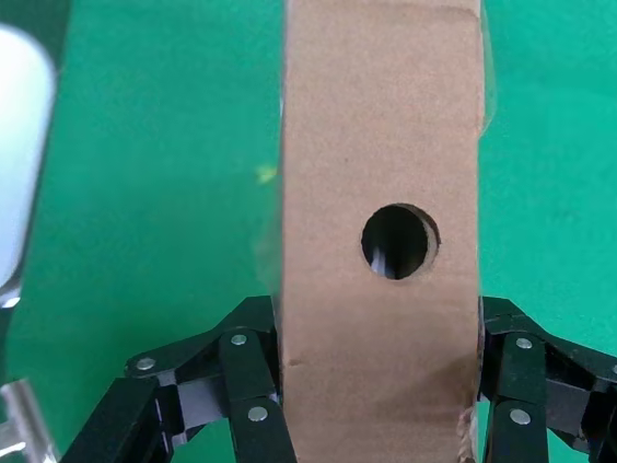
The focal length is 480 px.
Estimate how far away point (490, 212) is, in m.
0.452
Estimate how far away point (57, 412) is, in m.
0.401
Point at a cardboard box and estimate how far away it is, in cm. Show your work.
Pixel: (373, 378)
Endpoints: (282, 243), (476, 247)
Span in pixels = sqrt((476 - 282)^2 + (247 - 243)^2) = 194 px
Physical span ≈ 4.8 cm
Depth = focal length * physical span / span in pixels = 480 * 4.8 / 194 = 11.9 cm
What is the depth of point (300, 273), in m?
0.115
